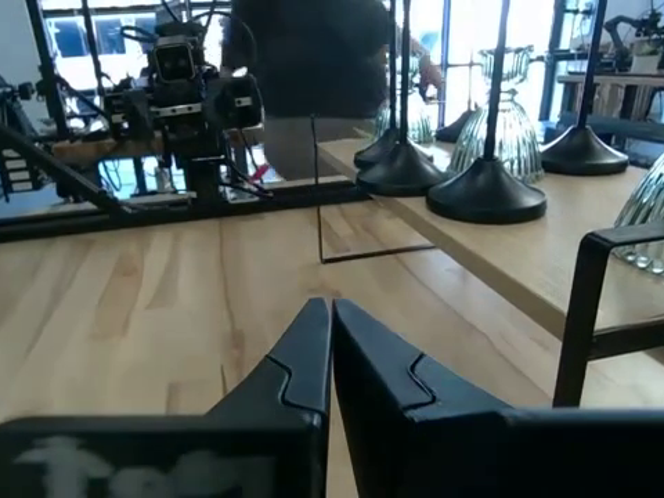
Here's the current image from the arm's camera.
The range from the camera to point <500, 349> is 15.2in.
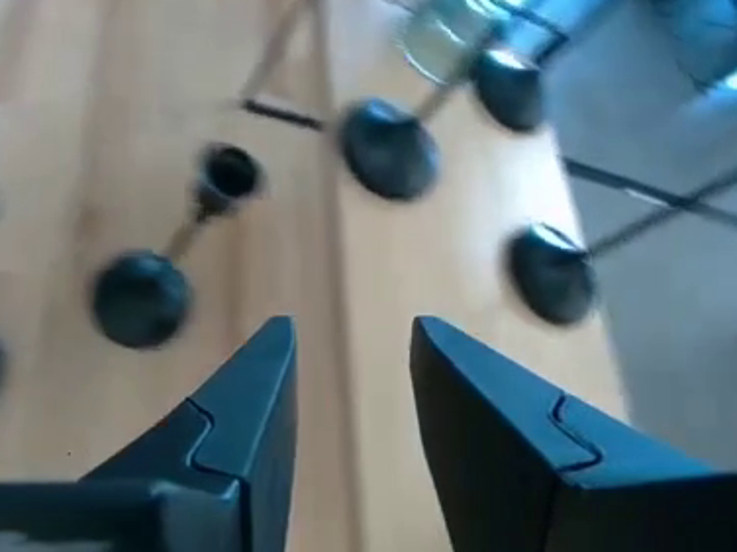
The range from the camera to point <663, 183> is 102.0in.
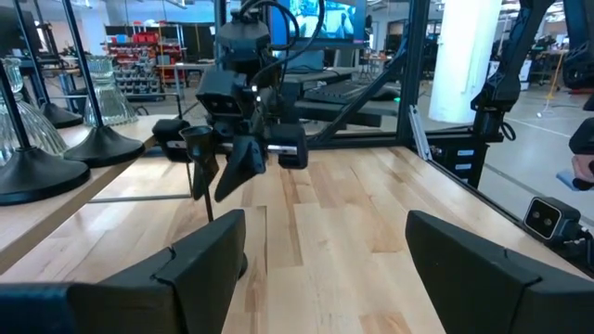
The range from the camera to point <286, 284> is 11.0in.
